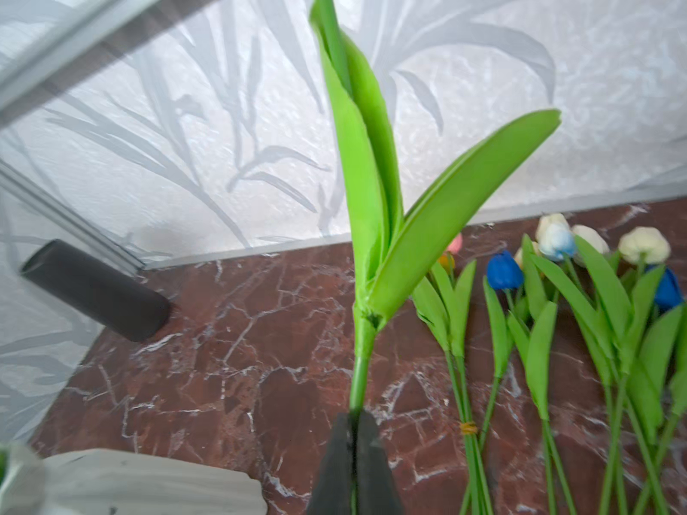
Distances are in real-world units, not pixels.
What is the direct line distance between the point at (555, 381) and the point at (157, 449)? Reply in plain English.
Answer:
Roughly 21.0 inches in a straight line.
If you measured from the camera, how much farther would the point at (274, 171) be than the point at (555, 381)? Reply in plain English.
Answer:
8.3 inches, approximately.
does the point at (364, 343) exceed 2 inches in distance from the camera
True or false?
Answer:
True
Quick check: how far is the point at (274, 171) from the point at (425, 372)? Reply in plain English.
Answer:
I'd say 14.9 inches.
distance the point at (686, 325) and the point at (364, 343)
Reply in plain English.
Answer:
Looks like 14.0 inches.
